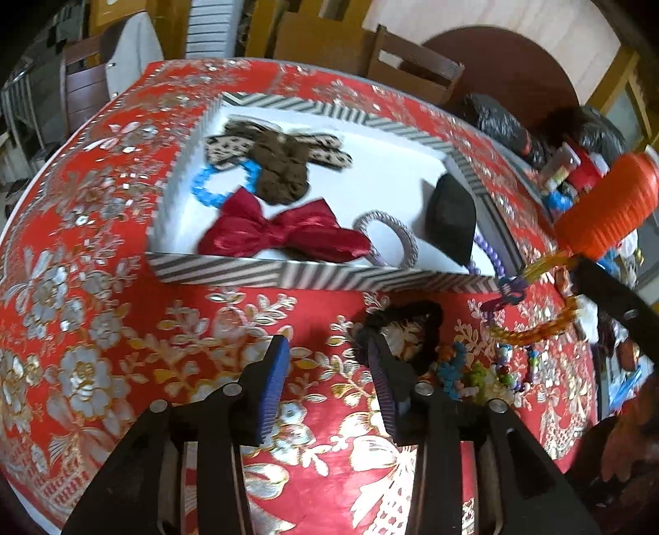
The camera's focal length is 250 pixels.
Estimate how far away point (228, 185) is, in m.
0.19
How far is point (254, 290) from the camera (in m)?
0.16
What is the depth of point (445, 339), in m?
0.18
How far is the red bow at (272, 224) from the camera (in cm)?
17.0
